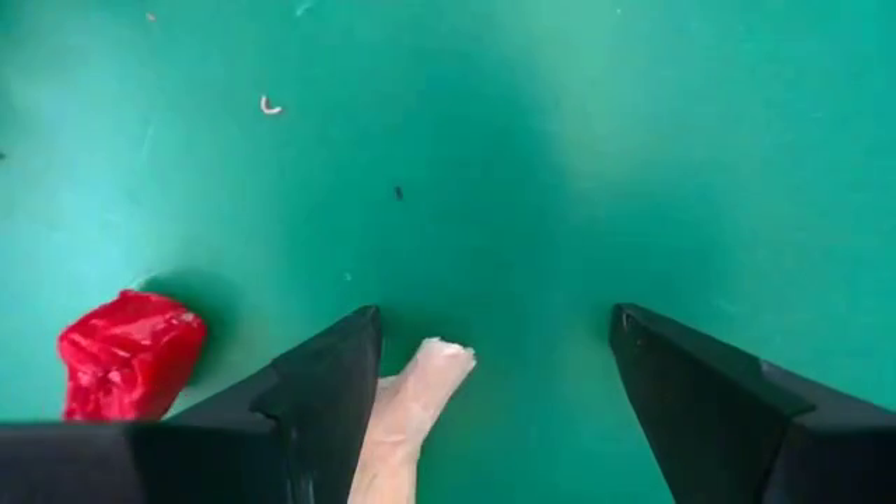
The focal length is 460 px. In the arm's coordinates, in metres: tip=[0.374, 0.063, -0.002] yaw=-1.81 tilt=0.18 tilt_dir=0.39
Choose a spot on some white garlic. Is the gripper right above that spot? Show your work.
White garlic: at (415, 399)
Where the gripper would land: (489, 326)
Gap right in the image: about -0.018 m
Gap up in the image: about -0.019 m
Image right, in the arm's axes = (cos(yaw), sin(yaw)) = (cos(-1.81), sin(-1.81)) = (-0.237, -0.972)
Image up, in the arm's axes = (-sin(yaw), cos(yaw)) = (0.972, -0.237)
Move = gap right * image right + gap up * image up = -0.018 * (-0.237, -0.972) + (-0.019) * (0.972, -0.237) = (-0.014, 0.022) m
New position = tip + move = (0.374, 0.063) + (-0.014, 0.022) = (0.360, 0.085) m
Distance to move = sqrt((-0.014)^2 + 0.022^2) = 0.026 m
Lined up (within 0.02 m)? 0.026 >= 0.02, so no
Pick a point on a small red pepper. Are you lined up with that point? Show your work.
Small red pepper: at (126, 354)
Where the gripper would land: (489, 326)
Gap right in the image: about -0.078 m
Gap up in the image: about -0.001 m
Image right, in the arm's axes = (cos(yaw), sin(yaw)) = (cos(-1.81), sin(-1.81)) = (-0.237, -0.972)
Image up, in the arm's axes = (-sin(yaw), cos(yaw)) = (0.972, -0.237)
Move = gap right * image right + gap up * image up = -0.078 * (-0.237, -0.972) + (-0.001) * (0.972, -0.237) = (0.018, 0.076) m
New position = tip + move = (0.374, 0.063) + (0.018, 0.076) = (0.392, 0.139) m
Distance to move = sqrt(0.018^2 + 0.076^2) = 0.078 m
Lined up (within 0.02 m)? 0.078 >= 0.02, so no
